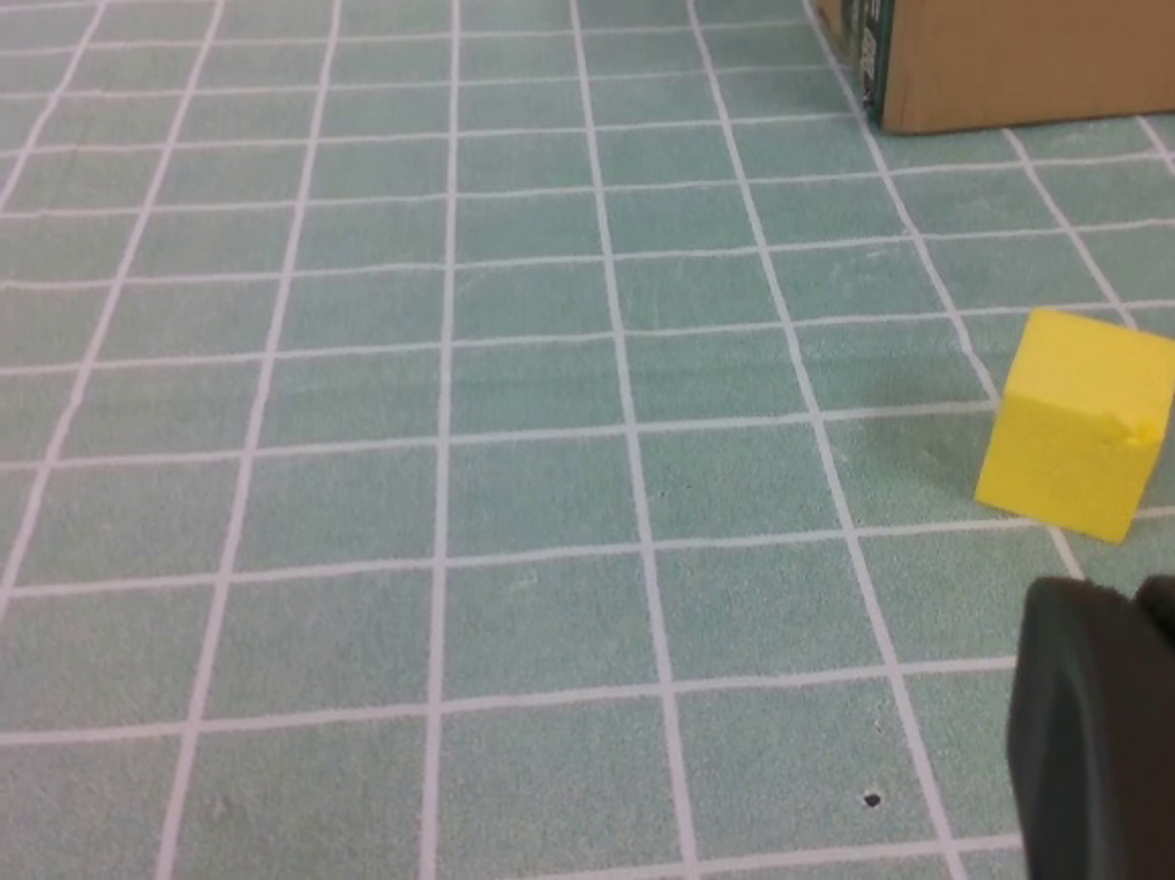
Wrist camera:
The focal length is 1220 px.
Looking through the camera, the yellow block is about 27.3cm away.
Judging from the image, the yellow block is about 4.9cm long.
